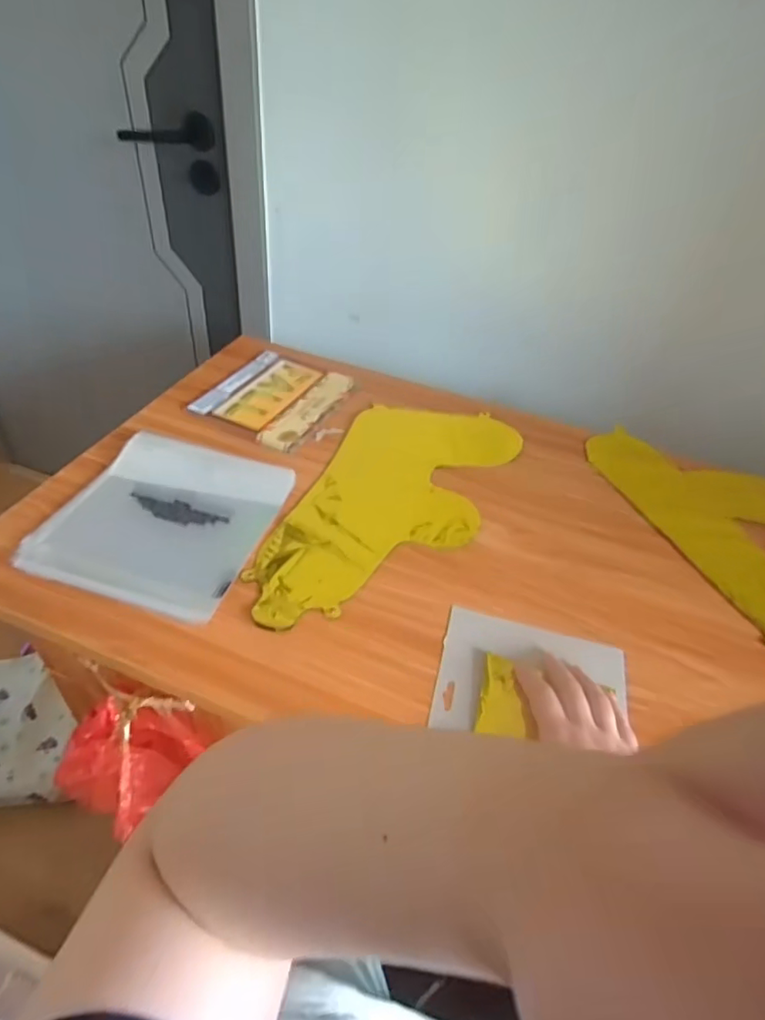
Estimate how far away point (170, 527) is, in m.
0.583
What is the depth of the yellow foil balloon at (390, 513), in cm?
64.2
